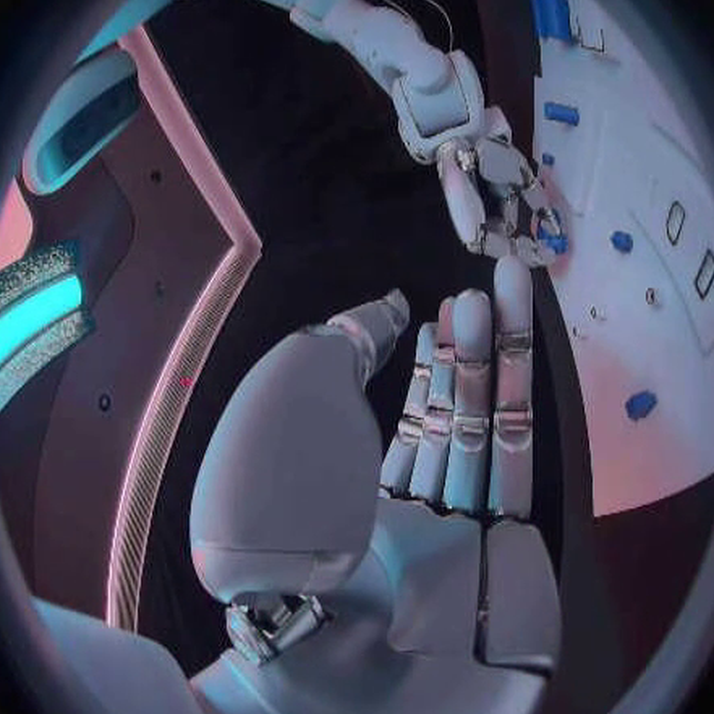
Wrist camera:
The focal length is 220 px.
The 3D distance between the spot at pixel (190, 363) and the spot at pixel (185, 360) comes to 0.029 metres.
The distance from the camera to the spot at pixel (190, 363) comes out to 0.919 metres.
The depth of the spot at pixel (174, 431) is 0.824 metres.
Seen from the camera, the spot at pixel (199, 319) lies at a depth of 0.961 metres.
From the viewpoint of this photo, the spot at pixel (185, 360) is 0.899 metres away.
